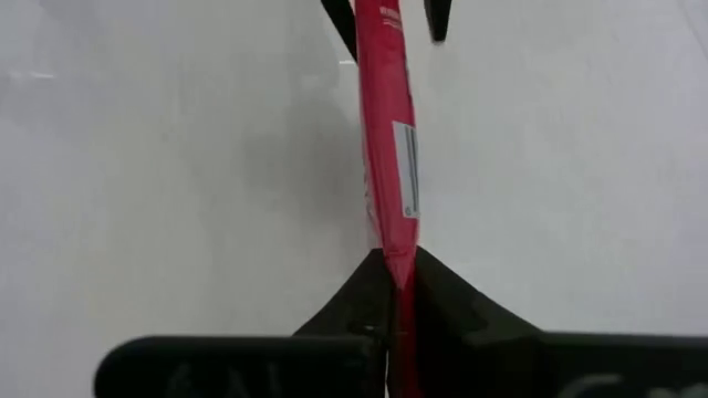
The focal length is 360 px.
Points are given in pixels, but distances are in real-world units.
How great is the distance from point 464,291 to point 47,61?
11.48 inches

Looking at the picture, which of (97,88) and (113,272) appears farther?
(97,88)

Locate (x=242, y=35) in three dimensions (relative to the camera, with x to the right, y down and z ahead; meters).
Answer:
(-0.077, -0.113, 0.245)

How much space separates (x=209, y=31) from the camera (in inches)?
9.63

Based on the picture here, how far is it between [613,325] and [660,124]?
14.4 centimetres

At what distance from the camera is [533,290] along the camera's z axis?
0.197m

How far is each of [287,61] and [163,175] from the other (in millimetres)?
107

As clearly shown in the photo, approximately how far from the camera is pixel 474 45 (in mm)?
253

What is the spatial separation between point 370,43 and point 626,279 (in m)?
0.201

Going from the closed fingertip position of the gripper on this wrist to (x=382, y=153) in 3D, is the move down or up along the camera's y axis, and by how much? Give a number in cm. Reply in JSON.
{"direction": "up", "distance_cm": 3.1}

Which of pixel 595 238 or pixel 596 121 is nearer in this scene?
pixel 595 238

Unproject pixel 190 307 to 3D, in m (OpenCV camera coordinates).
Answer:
(-0.085, 0.055, 0.184)

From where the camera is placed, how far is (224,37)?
24.3cm

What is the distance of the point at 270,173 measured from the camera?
212 millimetres

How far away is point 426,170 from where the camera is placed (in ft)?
0.716

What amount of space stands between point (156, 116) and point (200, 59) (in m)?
0.049

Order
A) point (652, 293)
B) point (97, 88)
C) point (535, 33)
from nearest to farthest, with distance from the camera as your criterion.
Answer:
1. point (652, 293)
2. point (97, 88)
3. point (535, 33)

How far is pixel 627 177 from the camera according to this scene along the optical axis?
22.4 cm

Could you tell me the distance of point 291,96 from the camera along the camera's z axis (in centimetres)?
23.0

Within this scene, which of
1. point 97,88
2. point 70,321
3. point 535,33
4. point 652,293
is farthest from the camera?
point 535,33

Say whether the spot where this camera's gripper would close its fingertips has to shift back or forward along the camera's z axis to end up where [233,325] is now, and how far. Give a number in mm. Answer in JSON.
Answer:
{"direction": "forward", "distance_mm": 73}

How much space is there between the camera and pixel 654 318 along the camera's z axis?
0.196 metres

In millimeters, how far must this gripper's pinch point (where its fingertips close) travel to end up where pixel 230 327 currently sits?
113

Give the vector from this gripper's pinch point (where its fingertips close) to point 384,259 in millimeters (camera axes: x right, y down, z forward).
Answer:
(-3, -3, -14)

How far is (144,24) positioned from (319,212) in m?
0.182

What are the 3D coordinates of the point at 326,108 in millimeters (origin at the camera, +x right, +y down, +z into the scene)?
(-18, -59, 229)

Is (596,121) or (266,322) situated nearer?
(266,322)
